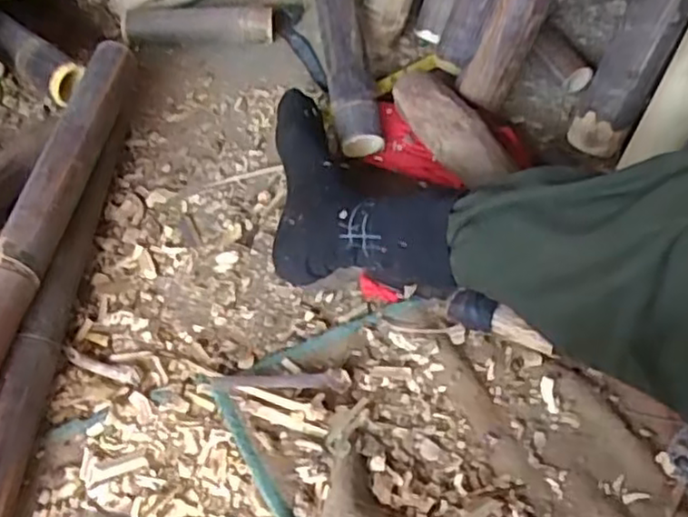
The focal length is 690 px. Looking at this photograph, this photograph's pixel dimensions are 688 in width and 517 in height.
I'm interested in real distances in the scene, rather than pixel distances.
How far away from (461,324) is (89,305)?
40.3cm

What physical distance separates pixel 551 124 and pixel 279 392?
52.1 cm

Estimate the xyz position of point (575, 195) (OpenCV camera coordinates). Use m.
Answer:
(0.190, -0.051, 0.588)

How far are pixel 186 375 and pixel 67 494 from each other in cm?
15.7

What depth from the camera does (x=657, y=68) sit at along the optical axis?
803 millimetres

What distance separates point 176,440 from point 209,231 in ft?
0.887

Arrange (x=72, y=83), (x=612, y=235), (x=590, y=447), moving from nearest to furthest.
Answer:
1. (x=612, y=235)
2. (x=590, y=447)
3. (x=72, y=83)

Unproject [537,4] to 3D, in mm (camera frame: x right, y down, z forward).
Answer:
(217, -284, 813)

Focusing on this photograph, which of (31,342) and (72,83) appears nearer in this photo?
(31,342)

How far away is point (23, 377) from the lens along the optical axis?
2.038 feet

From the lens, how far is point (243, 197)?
33.62 inches

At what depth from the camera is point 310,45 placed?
1.055 m

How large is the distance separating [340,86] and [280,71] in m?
0.171

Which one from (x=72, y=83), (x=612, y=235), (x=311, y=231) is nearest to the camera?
(x=612, y=235)

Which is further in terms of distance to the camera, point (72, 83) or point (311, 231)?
point (72, 83)

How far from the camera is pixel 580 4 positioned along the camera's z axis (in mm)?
1092

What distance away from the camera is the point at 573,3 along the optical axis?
1097mm

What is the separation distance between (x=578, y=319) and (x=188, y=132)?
0.580 meters

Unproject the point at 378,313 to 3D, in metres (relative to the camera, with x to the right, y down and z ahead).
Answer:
(0.036, 0.059, 0.737)

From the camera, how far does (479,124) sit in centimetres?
79.0

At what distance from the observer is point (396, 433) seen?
2.132 ft

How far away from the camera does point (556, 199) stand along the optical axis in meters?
0.592
